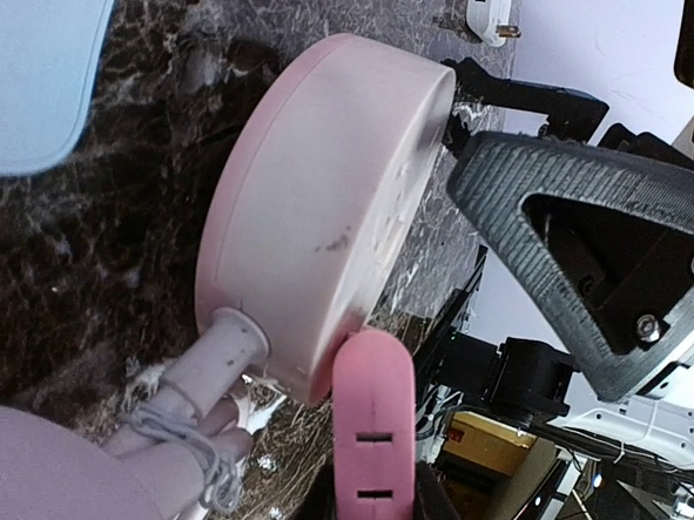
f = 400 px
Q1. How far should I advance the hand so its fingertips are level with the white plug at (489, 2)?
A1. 20.2 centimetres more.

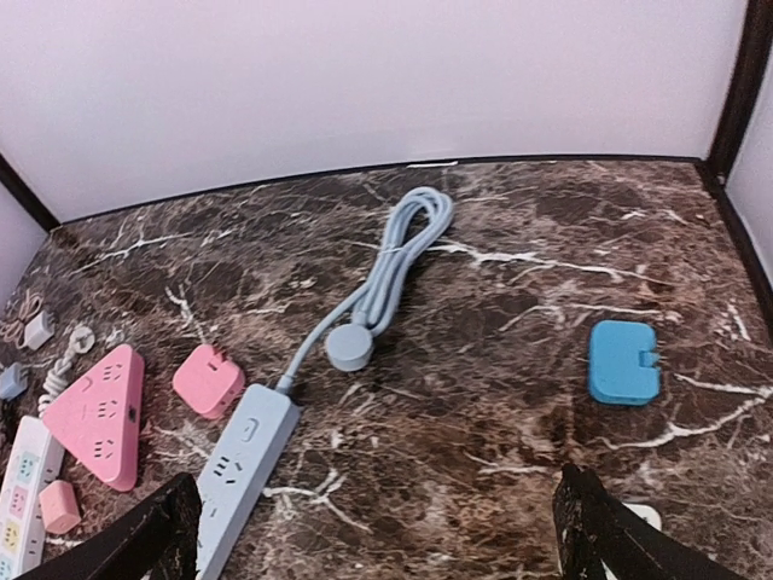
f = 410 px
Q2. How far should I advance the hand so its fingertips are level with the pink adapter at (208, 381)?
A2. 21.6 centimetres more.

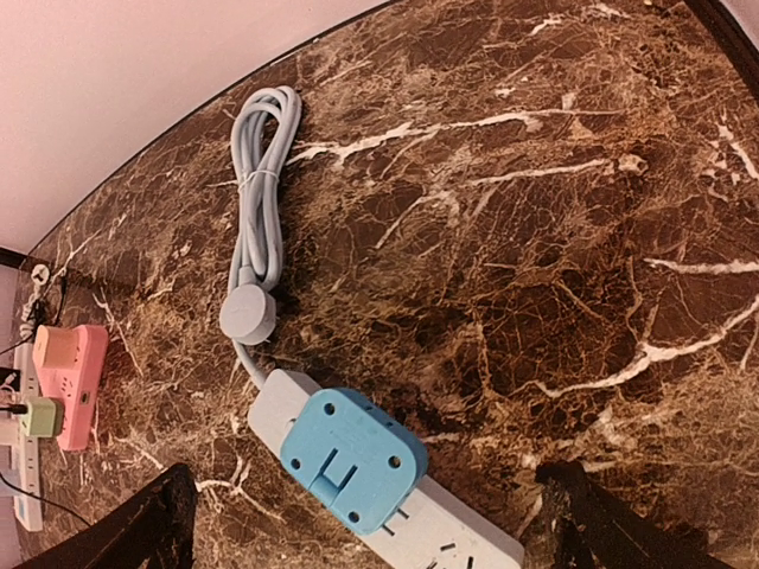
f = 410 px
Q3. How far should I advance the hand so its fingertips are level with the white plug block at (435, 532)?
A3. 3.7 centimetres more.

